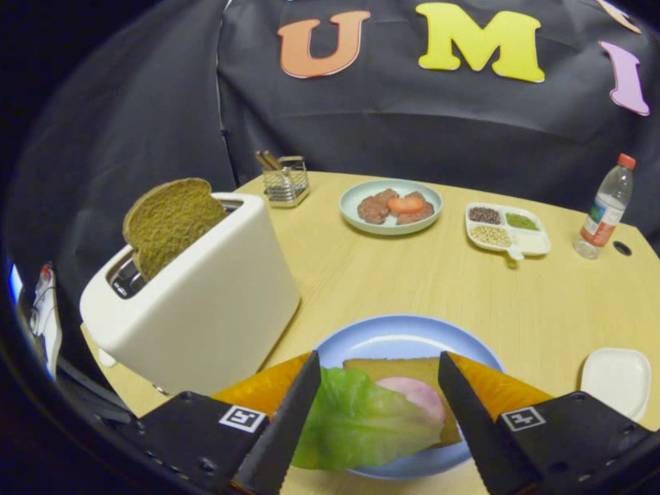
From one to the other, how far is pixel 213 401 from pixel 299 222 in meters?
0.466

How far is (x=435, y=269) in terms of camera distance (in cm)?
35.0

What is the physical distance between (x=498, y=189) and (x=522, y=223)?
28.8 cm

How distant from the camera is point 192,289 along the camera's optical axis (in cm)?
16.6

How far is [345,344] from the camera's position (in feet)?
0.825

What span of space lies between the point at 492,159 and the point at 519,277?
0.460m

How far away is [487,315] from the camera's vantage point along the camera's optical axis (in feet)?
0.857

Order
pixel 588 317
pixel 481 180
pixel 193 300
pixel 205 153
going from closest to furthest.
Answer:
1. pixel 193 300
2. pixel 588 317
3. pixel 481 180
4. pixel 205 153

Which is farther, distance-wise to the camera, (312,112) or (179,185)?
(312,112)

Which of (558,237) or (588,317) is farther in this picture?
(558,237)

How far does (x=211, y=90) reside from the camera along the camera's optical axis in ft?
2.315

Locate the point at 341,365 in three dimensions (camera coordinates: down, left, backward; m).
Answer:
(0.138, -0.006, -0.236)

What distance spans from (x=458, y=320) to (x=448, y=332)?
1.94 inches

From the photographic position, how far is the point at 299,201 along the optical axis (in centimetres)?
59.8

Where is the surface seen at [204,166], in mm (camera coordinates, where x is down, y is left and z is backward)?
(-349, 515, -865)

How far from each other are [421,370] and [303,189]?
498 mm

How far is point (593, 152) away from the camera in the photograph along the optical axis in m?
0.367

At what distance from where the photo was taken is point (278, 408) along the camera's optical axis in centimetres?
8.3

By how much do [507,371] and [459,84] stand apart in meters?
0.743

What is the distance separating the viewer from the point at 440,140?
0.603 metres

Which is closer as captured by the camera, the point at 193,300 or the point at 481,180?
the point at 193,300

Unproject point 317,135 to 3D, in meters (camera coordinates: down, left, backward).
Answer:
(-0.411, 0.059, -0.750)

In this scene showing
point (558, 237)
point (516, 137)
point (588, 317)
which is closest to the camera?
point (588, 317)
